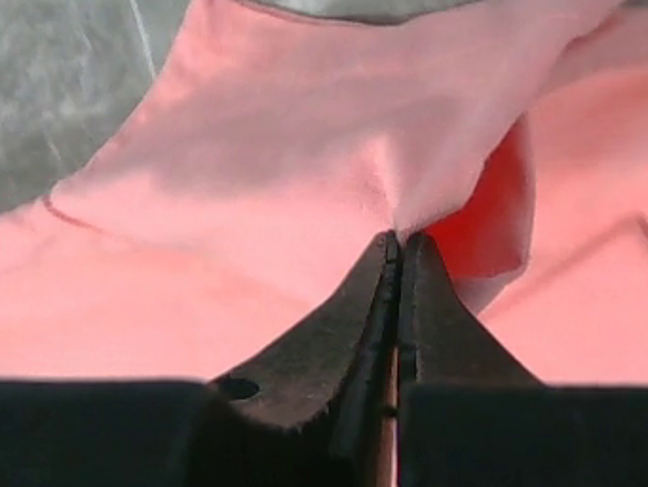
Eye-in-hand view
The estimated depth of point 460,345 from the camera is 0.090 m.
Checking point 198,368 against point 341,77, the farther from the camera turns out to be point 198,368.
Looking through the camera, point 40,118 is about 0.352 m away.
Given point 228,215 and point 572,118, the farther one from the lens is point 228,215.
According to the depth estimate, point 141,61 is 0.307 m from the camera.
